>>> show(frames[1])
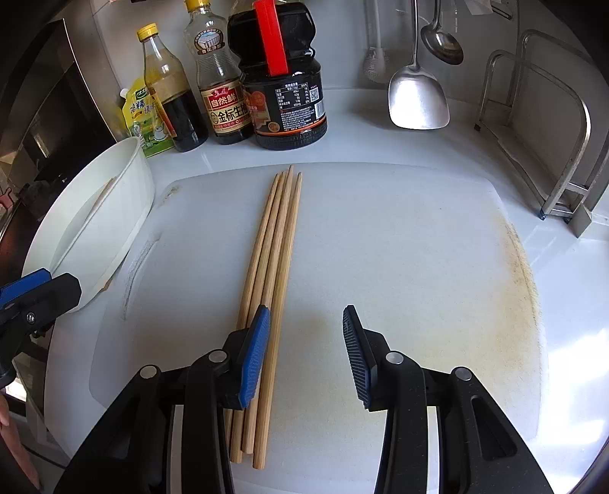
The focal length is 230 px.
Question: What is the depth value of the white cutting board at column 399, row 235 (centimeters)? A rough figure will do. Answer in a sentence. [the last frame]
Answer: I'd say 17 centimeters.

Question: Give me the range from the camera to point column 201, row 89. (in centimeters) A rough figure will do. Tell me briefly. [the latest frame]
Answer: Somewhere near 23 centimeters.

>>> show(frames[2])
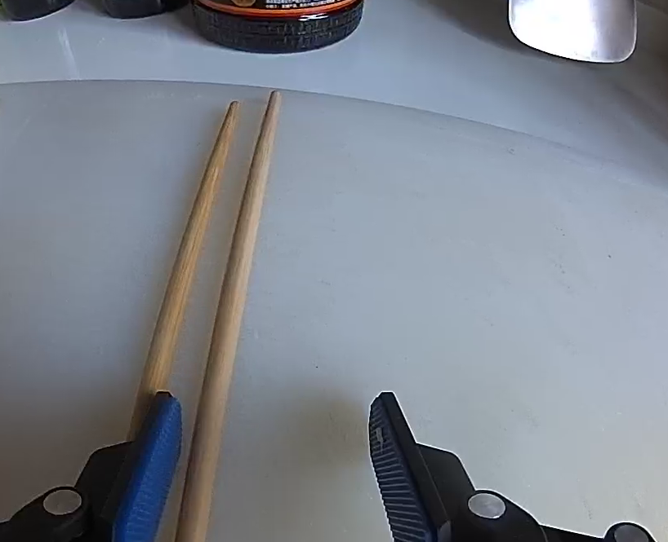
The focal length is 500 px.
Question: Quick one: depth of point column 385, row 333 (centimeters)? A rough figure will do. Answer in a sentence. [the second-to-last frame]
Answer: The camera is 13 centimeters from point column 385, row 333.

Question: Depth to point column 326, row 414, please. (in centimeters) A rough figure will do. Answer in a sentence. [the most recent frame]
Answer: It's 13 centimeters away.

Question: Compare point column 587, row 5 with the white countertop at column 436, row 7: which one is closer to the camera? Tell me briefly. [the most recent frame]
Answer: Closer: point column 587, row 5

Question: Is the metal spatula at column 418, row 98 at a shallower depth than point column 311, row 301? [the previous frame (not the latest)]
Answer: no

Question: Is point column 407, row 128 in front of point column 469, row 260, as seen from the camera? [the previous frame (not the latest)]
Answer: no

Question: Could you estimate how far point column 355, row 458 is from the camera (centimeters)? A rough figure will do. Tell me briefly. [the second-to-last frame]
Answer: Around 9 centimeters.

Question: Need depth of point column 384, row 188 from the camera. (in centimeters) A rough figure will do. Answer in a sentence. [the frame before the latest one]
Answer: Its depth is about 19 centimeters.

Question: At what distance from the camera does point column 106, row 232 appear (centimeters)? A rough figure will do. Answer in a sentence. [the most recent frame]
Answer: It's roughly 16 centimeters from the lens.

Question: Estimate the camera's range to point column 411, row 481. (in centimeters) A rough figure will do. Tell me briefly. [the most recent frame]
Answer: Around 8 centimeters.

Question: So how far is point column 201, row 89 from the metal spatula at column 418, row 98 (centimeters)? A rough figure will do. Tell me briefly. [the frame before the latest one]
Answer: Straight line: 29 centimeters.

